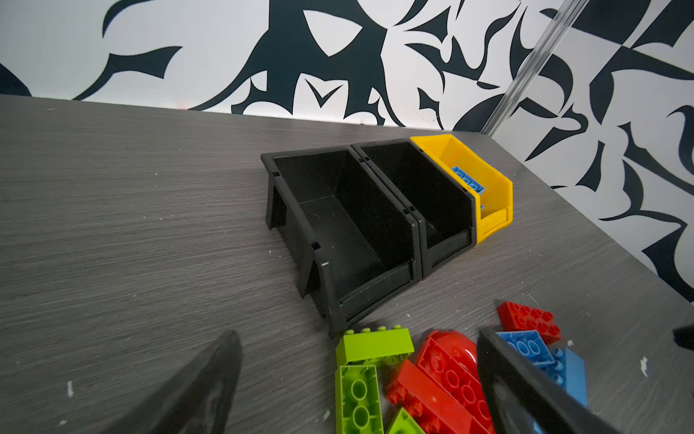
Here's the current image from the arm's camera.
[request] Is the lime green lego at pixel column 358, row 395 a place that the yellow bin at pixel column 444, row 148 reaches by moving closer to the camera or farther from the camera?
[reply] Closer
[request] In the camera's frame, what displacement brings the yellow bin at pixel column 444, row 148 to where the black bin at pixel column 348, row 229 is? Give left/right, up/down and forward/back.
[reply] Left: 18.1 centimetres; down: 13.4 centimetres; back: 13.8 centimetres
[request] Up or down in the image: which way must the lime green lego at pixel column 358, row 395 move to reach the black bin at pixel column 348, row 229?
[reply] Up
